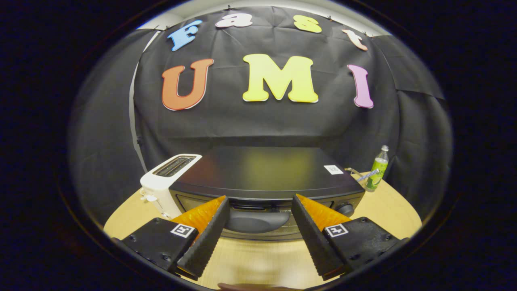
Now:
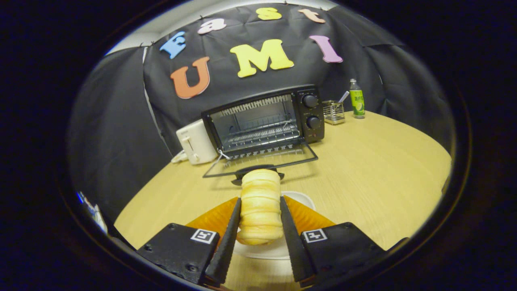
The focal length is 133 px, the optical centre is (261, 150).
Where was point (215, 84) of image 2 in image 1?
[210, 101]
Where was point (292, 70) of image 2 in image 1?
[314, 108]
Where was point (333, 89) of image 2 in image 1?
[350, 142]
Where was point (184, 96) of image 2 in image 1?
[169, 106]
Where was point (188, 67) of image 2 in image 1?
[185, 67]
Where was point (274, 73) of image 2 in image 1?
[290, 107]
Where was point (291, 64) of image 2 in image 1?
[315, 98]
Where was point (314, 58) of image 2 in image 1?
[344, 97]
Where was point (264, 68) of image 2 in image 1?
[279, 96]
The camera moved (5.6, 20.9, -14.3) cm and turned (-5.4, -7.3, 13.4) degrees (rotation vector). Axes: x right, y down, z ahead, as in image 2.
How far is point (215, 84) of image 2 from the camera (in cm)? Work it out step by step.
Same point in image 1: (210, 101)
Lens distortion: too large to triangulate
Depth by eye ≈ 67.0 cm
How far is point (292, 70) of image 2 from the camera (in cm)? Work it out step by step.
Same point in image 1: (314, 108)
Lens distortion: too large to triangulate
Depth by eye ≈ 61.2 cm
